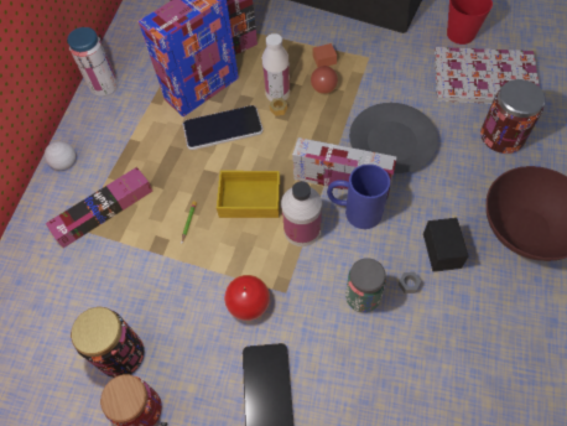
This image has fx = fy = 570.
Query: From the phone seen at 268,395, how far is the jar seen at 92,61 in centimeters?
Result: Around 72.2 centimeters.
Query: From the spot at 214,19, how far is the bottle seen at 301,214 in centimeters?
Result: Around 41.3 centimeters.
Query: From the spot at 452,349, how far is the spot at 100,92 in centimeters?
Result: Around 85.9 centimeters.
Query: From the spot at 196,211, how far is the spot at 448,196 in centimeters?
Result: Around 47.4 centimeters.
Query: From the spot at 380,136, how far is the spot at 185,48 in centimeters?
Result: Around 41.3 centimeters.
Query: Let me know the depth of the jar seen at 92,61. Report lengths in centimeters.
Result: It's 112.3 centimeters away.
